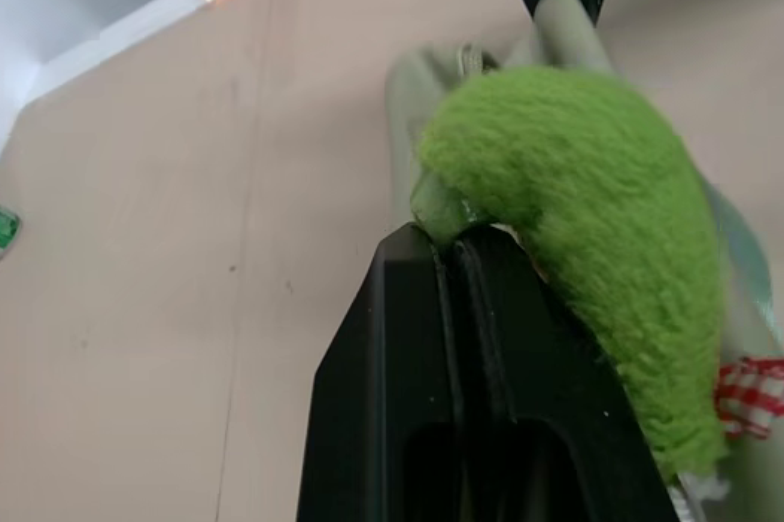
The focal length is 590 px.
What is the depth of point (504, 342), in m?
0.062
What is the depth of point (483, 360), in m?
0.062
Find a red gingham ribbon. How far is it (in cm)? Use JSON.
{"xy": [759, 390], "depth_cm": 7.7}
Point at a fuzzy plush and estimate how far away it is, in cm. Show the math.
Position in the image: (553, 154)
Endpoints: (460, 87), (718, 352)
Apparent size = √((718 − 460)² + (352 − 87)²) = 370 px
Physical size ≈ 4.7 cm
Distance = focal length × physical size ÷ apparent size = 590 × 4.7 ÷ 370 = 7.5 cm
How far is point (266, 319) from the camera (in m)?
0.341
